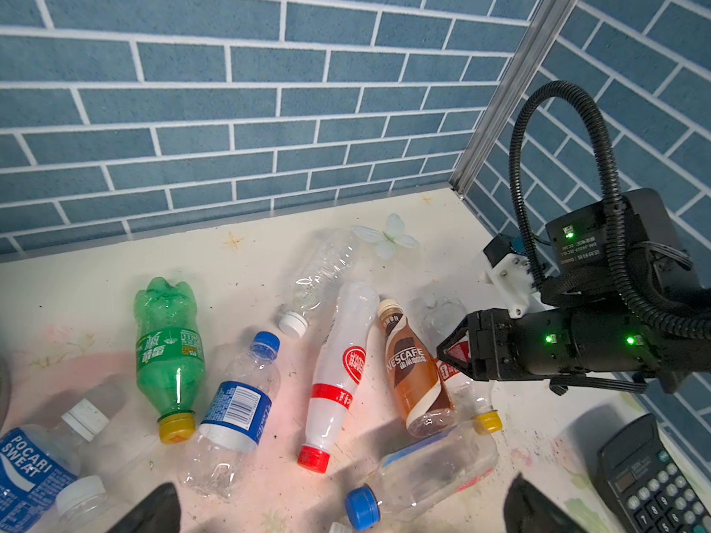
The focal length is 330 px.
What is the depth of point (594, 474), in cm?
40.9
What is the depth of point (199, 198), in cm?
49.6
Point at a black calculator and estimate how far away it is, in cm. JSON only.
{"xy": [643, 486], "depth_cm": 38.7}
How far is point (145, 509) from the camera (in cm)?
8.1
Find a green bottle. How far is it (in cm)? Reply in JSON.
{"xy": [170, 355], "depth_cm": 31.7}
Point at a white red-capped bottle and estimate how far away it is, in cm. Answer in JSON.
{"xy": [338, 373], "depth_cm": 35.5}
